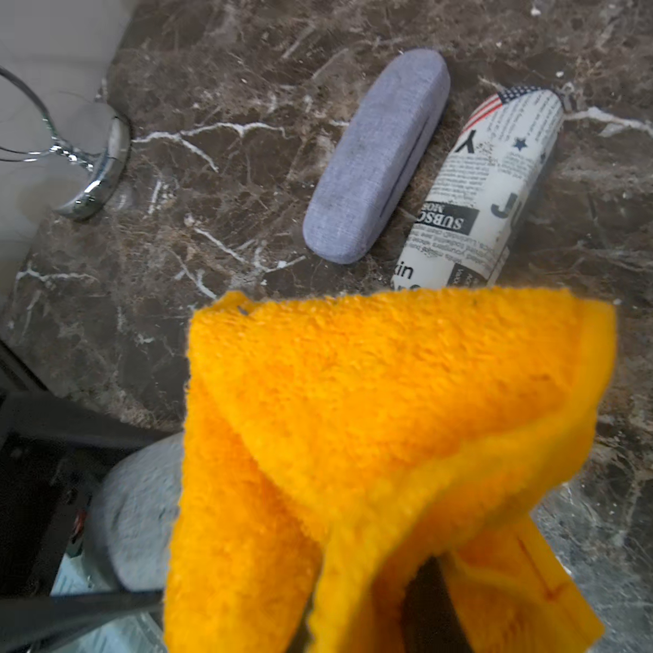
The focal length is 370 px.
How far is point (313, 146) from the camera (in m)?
0.332
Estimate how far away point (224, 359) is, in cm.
9.0
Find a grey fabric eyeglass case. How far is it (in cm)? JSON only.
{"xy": [378, 153], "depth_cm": 25.5}
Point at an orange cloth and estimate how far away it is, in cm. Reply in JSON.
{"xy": [389, 418], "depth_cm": 7.5}
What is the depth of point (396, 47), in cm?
31.6
